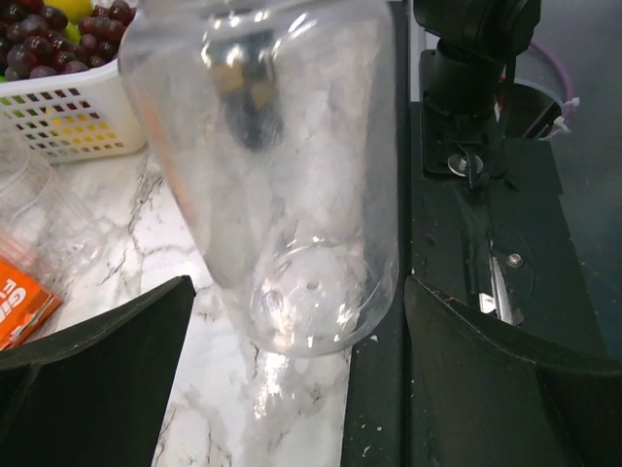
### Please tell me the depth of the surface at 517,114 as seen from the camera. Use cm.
I'd say 38.4 centimetres.

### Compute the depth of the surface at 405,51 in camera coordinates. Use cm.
46.4 centimetres, roughly.

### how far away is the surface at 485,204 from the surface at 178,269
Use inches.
10.0 inches

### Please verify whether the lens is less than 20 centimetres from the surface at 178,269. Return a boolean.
False

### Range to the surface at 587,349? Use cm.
It's roughly 24.2 centimetres from the lens.

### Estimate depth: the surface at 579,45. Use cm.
43.6 centimetres.

